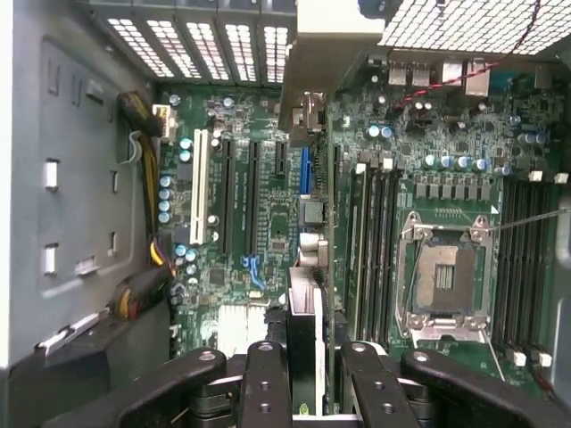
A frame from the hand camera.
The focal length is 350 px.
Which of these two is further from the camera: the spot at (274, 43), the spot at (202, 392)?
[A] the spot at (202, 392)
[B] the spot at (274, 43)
B
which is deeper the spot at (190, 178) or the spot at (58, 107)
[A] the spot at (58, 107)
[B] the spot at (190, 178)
B
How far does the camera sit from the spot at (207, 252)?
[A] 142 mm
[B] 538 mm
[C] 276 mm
C
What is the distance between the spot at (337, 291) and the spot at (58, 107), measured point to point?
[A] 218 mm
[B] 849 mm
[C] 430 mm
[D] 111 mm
A
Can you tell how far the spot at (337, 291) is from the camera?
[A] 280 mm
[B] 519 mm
A
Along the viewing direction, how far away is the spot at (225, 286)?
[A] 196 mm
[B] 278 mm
B
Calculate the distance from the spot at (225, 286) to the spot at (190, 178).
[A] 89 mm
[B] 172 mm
A
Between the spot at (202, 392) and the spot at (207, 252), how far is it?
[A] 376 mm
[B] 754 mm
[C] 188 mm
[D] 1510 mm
C
